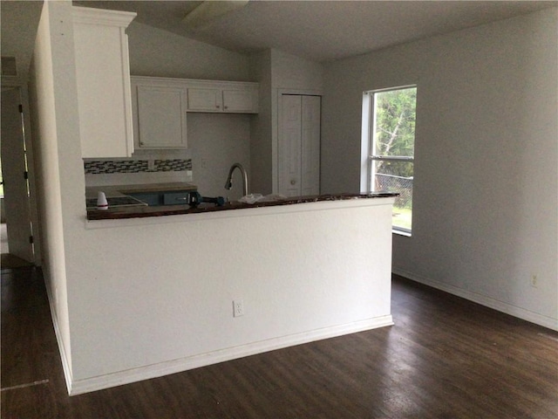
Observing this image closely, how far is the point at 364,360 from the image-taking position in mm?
3119

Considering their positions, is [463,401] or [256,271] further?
[256,271]

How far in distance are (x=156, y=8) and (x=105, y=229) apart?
269cm

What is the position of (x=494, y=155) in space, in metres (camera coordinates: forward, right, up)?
(3.93, 1.72, 0.43)

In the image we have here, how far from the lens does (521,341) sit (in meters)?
3.39

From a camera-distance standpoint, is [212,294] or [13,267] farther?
[13,267]

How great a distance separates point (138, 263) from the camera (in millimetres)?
2838

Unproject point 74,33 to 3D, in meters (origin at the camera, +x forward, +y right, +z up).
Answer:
(2.63, -1.09, 0.94)

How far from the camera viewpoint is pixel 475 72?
4027mm

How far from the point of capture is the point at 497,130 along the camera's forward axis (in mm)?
3889

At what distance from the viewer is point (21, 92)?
213 inches

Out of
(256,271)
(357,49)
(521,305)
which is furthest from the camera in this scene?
(357,49)

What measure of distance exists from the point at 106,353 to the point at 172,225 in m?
0.81

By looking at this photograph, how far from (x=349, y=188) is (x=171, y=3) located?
103 inches

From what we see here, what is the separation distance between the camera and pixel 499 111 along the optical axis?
386 centimetres

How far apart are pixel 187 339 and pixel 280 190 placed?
2940mm

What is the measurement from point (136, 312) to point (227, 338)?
611 mm

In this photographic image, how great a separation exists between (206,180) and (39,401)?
354 cm

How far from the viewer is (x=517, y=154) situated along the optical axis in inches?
148

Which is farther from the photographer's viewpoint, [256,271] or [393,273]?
[393,273]

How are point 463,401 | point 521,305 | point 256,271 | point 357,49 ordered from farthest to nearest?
point 357,49, point 521,305, point 256,271, point 463,401

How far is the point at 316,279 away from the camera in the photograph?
3432 mm

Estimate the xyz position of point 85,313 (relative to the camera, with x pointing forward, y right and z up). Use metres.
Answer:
(2.74, -1.07, -0.58)
